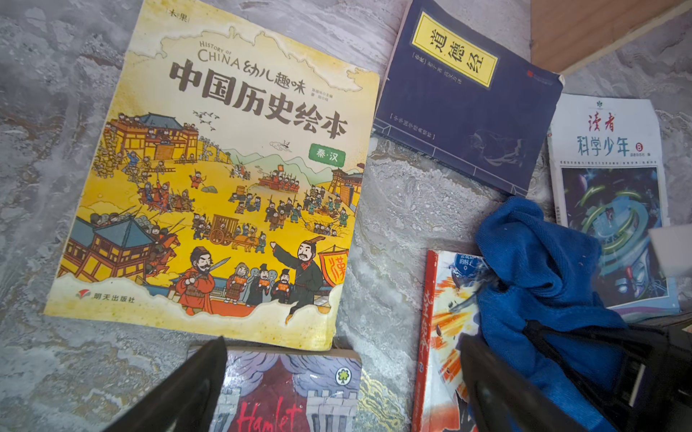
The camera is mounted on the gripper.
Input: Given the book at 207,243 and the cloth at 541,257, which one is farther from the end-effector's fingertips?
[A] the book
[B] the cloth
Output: [B]
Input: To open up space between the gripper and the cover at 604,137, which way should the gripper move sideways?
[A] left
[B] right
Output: [A]
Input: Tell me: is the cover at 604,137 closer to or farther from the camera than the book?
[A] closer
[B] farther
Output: [B]
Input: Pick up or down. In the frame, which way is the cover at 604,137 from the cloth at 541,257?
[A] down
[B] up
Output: [B]
